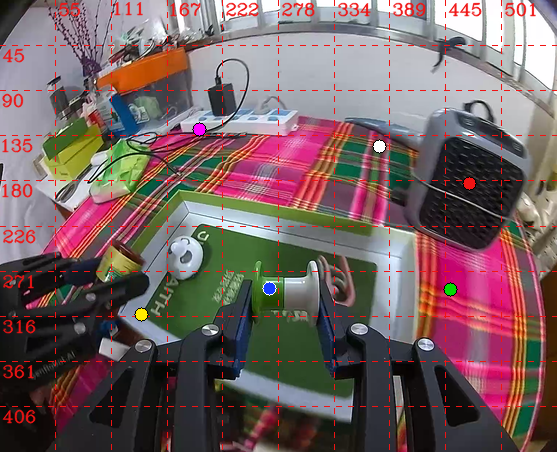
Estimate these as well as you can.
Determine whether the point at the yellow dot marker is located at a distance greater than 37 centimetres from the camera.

No

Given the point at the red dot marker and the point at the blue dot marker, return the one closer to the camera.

point at the blue dot marker

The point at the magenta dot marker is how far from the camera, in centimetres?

42.0

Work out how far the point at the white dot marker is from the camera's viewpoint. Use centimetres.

33.4

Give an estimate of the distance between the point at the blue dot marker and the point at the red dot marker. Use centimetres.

18.0

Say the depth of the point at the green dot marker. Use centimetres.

15.6

